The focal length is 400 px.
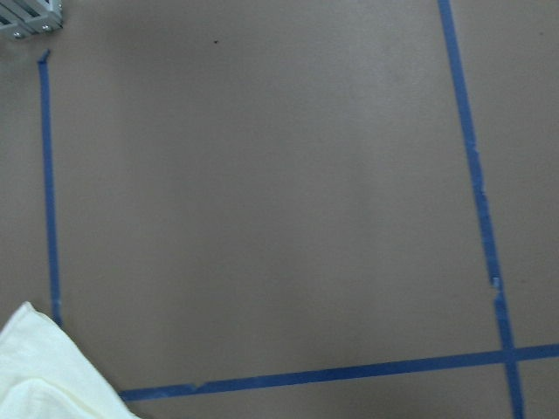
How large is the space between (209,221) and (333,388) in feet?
0.599

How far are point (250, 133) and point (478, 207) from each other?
21.3 cm

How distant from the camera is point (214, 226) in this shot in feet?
1.232

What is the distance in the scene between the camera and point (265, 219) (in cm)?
36.9

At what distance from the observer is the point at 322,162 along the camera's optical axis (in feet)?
1.209

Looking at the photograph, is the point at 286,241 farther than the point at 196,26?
No

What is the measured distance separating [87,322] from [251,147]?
0.742 ft

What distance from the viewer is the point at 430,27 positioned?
37.0 centimetres

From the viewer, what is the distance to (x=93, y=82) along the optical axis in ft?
1.352

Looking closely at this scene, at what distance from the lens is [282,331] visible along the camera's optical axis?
35.5 centimetres

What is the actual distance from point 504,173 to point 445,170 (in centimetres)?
4.9

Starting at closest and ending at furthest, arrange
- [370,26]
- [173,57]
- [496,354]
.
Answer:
1. [496,354]
2. [370,26]
3. [173,57]

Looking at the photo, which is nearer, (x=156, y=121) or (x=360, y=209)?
(x=360, y=209)

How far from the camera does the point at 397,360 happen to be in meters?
0.339

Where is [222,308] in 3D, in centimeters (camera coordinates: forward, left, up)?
(36.5, 5.3, -9.1)

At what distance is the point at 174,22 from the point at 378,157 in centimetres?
24.6

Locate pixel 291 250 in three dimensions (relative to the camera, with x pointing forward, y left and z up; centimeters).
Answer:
(36.3, -1.0, -3.8)

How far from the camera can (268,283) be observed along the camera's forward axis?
14.25 inches

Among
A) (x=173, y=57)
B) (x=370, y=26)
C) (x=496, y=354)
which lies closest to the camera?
(x=496, y=354)

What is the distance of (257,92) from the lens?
38.6 centimetres

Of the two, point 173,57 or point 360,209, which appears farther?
point 173,57

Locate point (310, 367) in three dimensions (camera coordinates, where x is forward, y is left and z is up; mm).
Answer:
(348, -26, -137)

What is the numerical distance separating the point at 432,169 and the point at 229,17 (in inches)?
9.67
